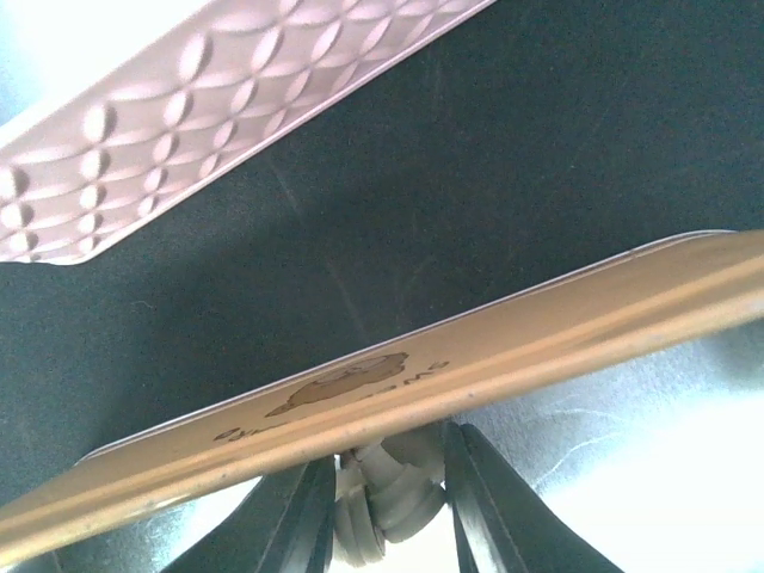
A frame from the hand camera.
Tell me how to nudge the arm so it's aiming right at the board seen at [677, 289].
A) left 3.2 centimetres, then down 4.9 centimetres B) right 3.2 centimetres, then up 4.9 centimetres C) left 3.2 centimetres, then up 4.9 centimetres D) right 3.2 centimetres, then down 4.9 centimetres
B

Could you estimate how far the board seen at [677, 289] is from the camera?
A) 15.7 centimetres B) 9.1 centimetres C) 3.0 centimetres D) 5.2 centimetres
D

